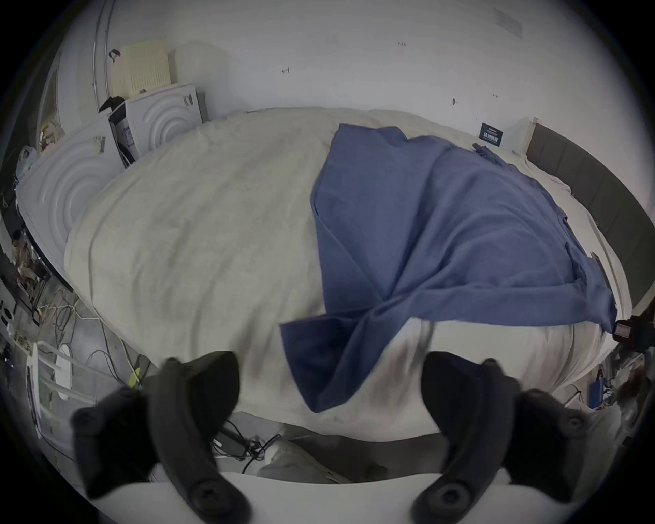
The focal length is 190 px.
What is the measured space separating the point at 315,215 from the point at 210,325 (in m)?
0.133

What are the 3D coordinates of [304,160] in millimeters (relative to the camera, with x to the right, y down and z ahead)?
(-35, -157, 270)

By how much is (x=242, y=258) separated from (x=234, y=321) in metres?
0.053

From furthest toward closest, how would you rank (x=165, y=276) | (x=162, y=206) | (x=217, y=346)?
(x=162, y=206), (x=165, y=276), (x=217, y=346)

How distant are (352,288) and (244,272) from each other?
0.285ft

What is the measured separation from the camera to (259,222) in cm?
18.1

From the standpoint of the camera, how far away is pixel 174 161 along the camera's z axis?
340 millimetres

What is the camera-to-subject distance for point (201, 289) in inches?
5.45

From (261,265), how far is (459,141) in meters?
0.762

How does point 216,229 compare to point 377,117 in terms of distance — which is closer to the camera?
point 216,229

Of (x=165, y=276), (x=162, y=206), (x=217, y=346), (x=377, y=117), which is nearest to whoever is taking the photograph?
(x=217, y=346)

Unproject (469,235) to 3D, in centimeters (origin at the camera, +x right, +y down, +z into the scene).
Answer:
(15.3, -2.9, 17.2)

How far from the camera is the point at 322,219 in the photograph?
0.180m

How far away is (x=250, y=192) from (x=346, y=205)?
119 millimetres

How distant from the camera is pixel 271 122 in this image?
0.490 m

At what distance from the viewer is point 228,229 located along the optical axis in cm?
17.6

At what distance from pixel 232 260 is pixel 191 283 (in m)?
0.043

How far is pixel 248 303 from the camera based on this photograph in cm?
13.7

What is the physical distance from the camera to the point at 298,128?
40.6cm

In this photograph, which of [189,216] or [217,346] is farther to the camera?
[189,216]

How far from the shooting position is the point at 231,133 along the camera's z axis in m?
0.441

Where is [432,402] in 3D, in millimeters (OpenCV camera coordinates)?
(48, 64, 66)

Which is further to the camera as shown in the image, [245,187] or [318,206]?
[245,187]
